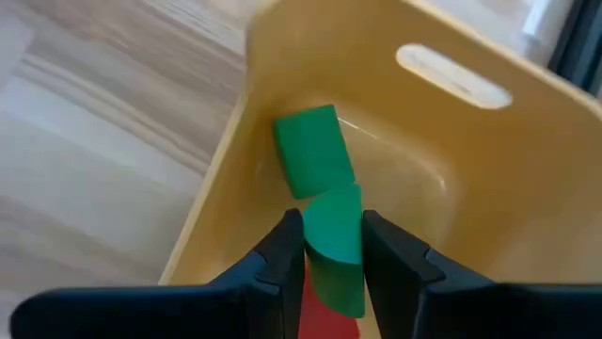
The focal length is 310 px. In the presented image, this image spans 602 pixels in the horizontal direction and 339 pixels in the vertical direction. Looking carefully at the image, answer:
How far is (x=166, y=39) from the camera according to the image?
15.4 centimetres

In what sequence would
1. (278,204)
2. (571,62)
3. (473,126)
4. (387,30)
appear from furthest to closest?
(571,62)
(278,204)
(473,126)
(387,30)

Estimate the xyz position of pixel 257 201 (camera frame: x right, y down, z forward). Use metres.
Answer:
(-0.026, 0.016, 0.159)

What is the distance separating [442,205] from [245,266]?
0.446 ft

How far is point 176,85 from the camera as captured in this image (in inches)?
6.06

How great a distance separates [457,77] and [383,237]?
0.143 metres

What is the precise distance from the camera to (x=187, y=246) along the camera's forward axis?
10.9 centimetres

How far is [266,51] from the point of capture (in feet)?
0.334

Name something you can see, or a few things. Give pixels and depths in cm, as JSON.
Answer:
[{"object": "green block", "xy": [336, 246], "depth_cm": 9.6}, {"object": "yellow tray", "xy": [489, 217], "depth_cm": 14.9}]

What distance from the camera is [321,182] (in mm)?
140

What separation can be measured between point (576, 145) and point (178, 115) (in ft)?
0.551

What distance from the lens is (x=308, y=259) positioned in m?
0.110

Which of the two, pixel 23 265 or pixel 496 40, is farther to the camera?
pixel 496 40

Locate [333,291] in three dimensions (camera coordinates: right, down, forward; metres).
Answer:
(0.009, 0.040, 0.100)

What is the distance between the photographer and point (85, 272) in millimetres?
144

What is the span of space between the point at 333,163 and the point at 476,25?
13.3 centimetres

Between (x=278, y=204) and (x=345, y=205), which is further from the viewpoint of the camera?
(x=278, y=204)

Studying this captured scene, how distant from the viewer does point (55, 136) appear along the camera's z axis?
0.471ft
